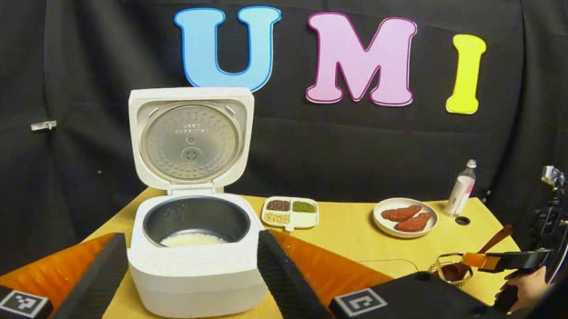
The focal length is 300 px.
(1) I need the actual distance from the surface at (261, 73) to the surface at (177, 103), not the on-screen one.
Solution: Roughly 41.2 centimetres in a straight line.
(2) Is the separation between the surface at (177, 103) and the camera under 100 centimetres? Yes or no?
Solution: Yes.
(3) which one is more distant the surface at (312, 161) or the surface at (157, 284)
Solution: The surface at (312, 161) is deeper.
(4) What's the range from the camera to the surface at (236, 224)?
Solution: 57.1 centimetres from the camera.
